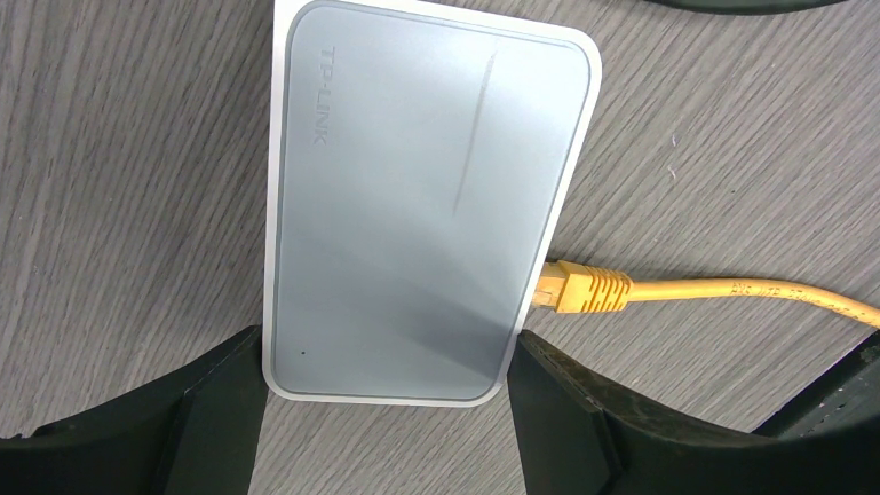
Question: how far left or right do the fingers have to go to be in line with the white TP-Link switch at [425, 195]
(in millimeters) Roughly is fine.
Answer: right by 10 mm

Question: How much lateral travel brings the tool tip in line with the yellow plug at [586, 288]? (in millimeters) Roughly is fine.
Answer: right by 57 mm

